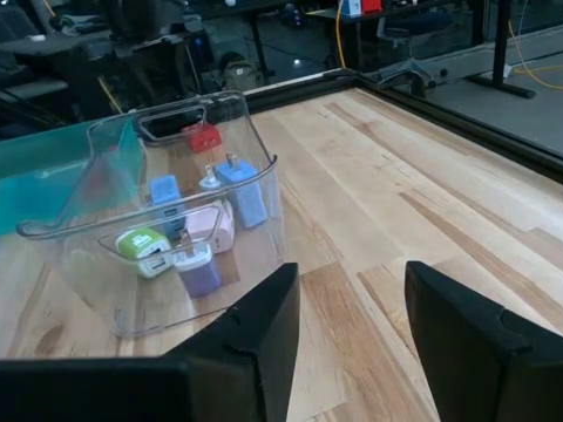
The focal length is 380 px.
Prompt: Okay, how far behind point (388, 405) does point (409, 240) sit?
Response: 0.114 meters.

Prompt: What's the distance from my viewpoint to point (327, 136)?
Response: 0.575 meters.

Prompt: How far does the camera sit from point (329, 266)?
Response: 0.322 meters.

Prompt: Estimate the distance from the camera to point (144, 310).
Response: 0.297 meters.

